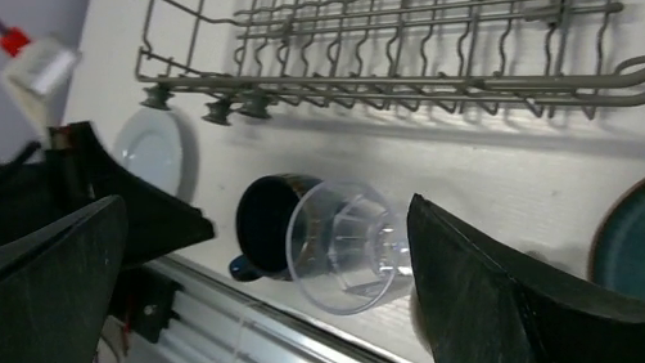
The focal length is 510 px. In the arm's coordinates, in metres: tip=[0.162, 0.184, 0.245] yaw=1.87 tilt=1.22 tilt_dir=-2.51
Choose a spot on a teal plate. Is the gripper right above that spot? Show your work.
Teal plate: at (636, 256)
Where the gripper would land: (528, 237)
Gap right in the picture ≈ 0.058 m
Gap up in the picture ≈ -0.013 m
Picture right, in the arm's axes = (cos(yaw), sin(yaw)) = (cos(1.87), sin(1.87)) = (-0.295, 0.956)
Picture up, in the arm's axes = (-sin(yaw), cos(yaw)) = (-0.956, -0.295)
Move = gap right × picture right + gap up × picture up = 0.058 × (-0.295, 0.956) + (-0.013) × (-0.956, -0.295) = (-0.005, 0.059) m
New position = tip + move = (0.162, 0.184) + (-0.005, 0.059) = (0.157, 0.243) m
Length of the move = √((-0.005)² + 0.059²) = 0.059 m
Lined up (within 0.02 m)? 0.059 ≥ 0.02, so no
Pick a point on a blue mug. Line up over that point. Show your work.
Blue mug: at (267, 202)
Where the gripper would land: (528, 237)
Gap right in the picture ≈ -0.185 m
Gap up in the picture ≈ 0.033 m
Picture right, in the arm's axes = (cos(yaw), sin(yaw)) = (cos(1.87), sin(1.87)) = (-0.295, 0.956)
Picture up, in the arm's axes = (-sin(yaw), cos(yaw)) = (-0.956, -0.295)
Move = gap right × picture right + gap up × picture up = -0.185 × (-0.295, 0.956) + 0.033 × (-0.956, -0.295) = (0.023, -0.187) m
New position = tip + move = (0.162, 0.184) + (0.023, -0.187) = (0.185, -0.003) m
Length of the move = √(0.023² + (-0.187)²) = 0.188 m
Lined up to begin with (within 0.02 m)? 0.188 ≥ 0.02, so no
